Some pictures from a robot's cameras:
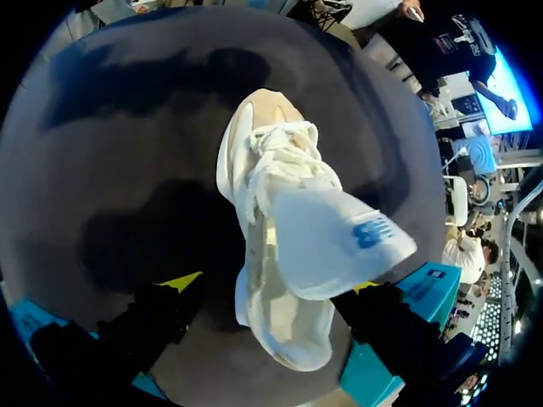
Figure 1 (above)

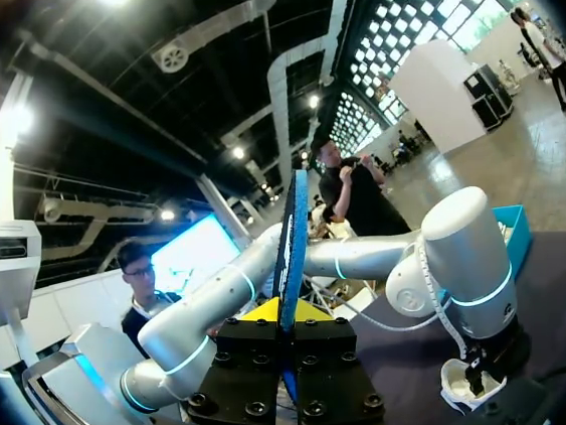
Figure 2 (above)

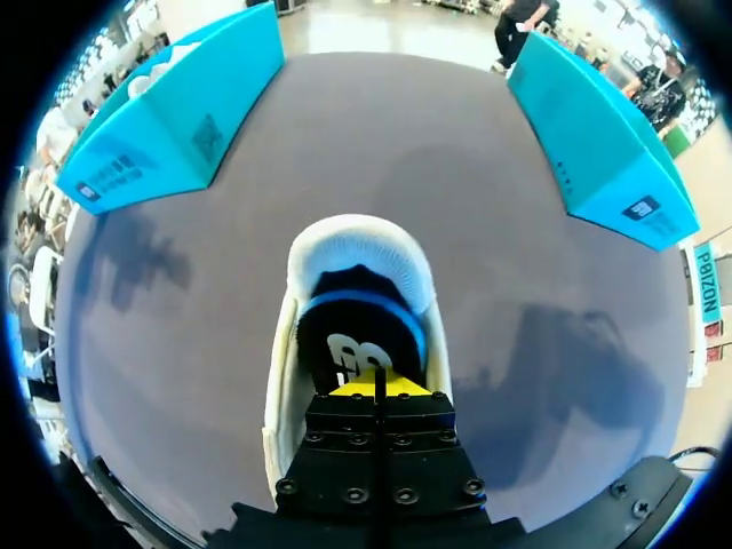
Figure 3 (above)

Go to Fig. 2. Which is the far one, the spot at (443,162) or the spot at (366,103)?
The spot at (366,103)
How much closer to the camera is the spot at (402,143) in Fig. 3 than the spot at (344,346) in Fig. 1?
4.8 centimeters
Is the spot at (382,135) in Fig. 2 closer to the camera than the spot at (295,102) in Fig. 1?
Nope
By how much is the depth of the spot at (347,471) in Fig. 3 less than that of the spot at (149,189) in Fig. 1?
11.9 centimeters
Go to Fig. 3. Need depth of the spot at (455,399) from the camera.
About 16.4 centimeters
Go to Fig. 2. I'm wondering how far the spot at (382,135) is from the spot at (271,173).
About 449.9 centimeters
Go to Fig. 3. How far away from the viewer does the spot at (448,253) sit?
About 19.3 centimeters
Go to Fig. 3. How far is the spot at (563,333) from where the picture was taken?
About 18.2 centimeters
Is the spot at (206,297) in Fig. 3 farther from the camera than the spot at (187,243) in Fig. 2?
Nope
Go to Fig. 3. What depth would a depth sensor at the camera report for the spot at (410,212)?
About 20.0 centimeters
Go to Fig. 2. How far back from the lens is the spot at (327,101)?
About 738.8 centimeters
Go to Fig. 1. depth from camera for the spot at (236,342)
About 19.9 centimeters
